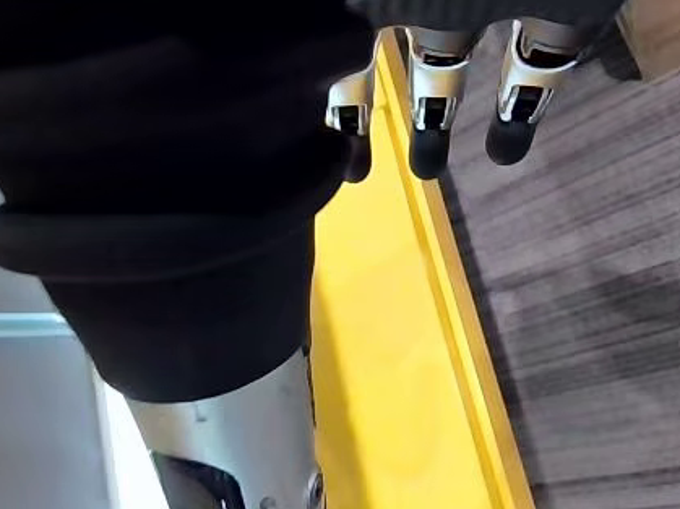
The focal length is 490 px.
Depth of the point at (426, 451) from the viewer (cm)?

It's roughly 45.0 cm from the lens.

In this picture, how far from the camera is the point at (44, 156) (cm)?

It's 4.7 cm away.

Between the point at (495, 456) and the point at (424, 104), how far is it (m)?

Roughly 0.350 m.

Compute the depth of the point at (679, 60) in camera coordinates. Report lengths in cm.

That's 54.5 cm.

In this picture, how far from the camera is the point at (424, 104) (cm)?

Maybe 17.4 cm.

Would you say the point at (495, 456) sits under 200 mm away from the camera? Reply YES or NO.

NO

